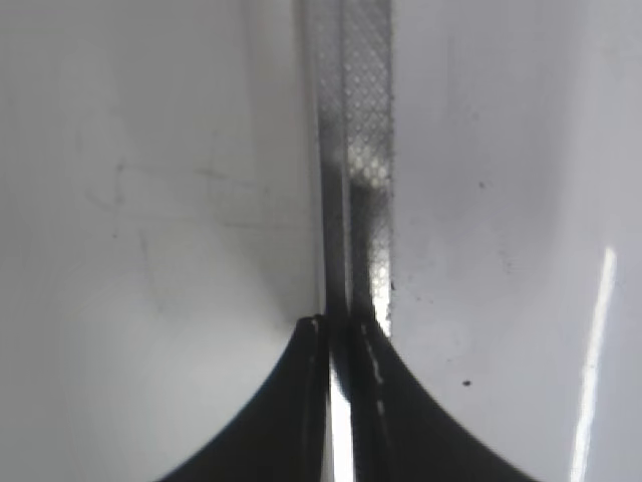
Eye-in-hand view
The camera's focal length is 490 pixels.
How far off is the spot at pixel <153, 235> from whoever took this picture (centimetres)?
It's 11 centimetres away.
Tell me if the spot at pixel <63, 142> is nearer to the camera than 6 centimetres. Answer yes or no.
No.
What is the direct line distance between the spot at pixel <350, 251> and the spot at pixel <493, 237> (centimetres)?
Estimated: 3 centimetres.
